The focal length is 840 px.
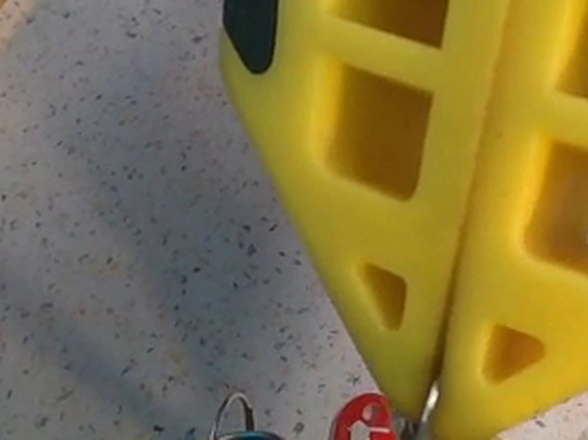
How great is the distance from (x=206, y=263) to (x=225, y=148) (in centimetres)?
5.1

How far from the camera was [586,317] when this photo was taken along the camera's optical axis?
2.41 inches

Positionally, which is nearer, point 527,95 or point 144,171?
point 527,95

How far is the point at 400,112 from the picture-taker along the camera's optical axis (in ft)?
0.241

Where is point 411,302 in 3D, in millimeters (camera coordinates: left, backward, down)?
(-10, -71, 7)

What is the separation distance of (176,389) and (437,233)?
0.236 meters

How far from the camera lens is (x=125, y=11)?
390 mm

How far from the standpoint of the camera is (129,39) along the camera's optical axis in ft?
1.250

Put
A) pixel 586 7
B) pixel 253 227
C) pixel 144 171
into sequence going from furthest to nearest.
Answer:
pixel 144 171 > pixel 253 227 > pixel 586 7

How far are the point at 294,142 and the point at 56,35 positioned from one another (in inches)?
13.58

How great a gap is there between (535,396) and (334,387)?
21.5cm

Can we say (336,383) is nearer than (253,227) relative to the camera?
Yes

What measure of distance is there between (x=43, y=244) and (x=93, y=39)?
0.340 ft

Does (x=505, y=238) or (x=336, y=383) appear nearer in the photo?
(x=505, y=238)

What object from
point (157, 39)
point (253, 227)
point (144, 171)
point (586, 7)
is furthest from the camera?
point (157, 39)

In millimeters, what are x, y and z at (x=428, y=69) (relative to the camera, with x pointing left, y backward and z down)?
(-10, -62, -11)

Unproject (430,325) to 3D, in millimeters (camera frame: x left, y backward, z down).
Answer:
(-12, -70, 9)

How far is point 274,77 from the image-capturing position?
71mm

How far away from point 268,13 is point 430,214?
2.1 centimetres

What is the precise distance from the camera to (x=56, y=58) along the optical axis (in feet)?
1.259

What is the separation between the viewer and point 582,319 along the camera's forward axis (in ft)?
0.201

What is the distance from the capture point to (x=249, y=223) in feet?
1.043

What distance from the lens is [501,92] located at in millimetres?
60
